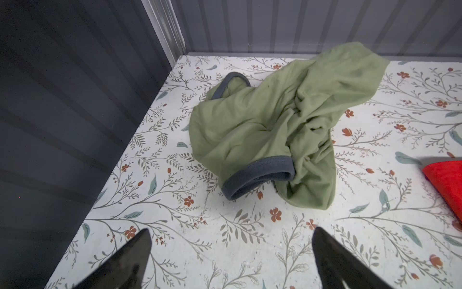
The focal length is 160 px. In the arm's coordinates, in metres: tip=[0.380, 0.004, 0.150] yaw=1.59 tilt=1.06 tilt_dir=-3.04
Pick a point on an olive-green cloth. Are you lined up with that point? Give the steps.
Olive-green cloth: pixel (299, 116)
Where the gripper would land, going straight down: (243, 249)
Offset right in the image ≈ 0.080 m
Offset up in the image ≈ 0.128 m
Image right, in the arm's axes = (cos(yaw), sin(yaw)) = (cos(1.59), sin(1.59)) = (-0.019, 1.000)
Image up, in the arm's axes = (-sin(yaw), cos(yaw)) = (-1.000, -0.019)
Move = offset right * image right + offset up * image up = 0.080 * (-0.019, 1.000) + 0.128 * (-1.000, -0.019) = (-0.130, 0.078) m
Target = tip + move = (0.380, 0.004) + (-0.130, 0.078) = (0.250, 0.082) m
Length of the move = sqrt((-0.130)^2 + 0.078^2) = 0.152 m
Lined up (within 0.02 m)? 0.152 >= 0.02, so no
